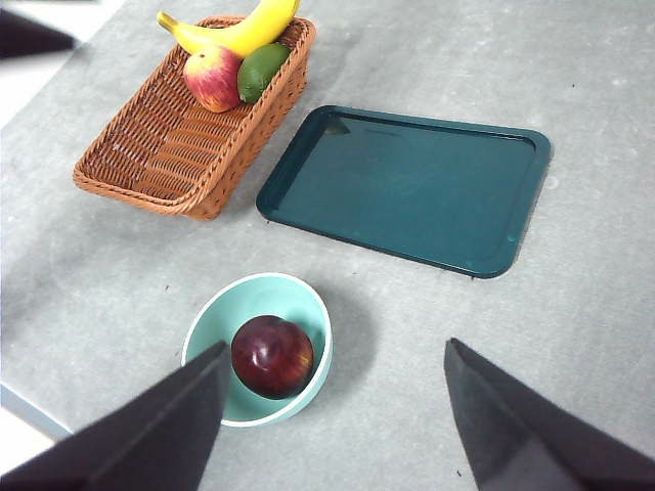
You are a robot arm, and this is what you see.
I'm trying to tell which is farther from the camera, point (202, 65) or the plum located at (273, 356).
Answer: I think point (202, 65).
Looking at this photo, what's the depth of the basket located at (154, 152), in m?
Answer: 0.582 m from the camera.
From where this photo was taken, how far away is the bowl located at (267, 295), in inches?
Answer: About 15.7 in from the camera.
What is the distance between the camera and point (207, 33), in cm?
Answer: About 55.2 cm.
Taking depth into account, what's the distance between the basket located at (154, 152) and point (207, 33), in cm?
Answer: Best guess: 15.9 cm.
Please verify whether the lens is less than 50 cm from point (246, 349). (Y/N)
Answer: Y
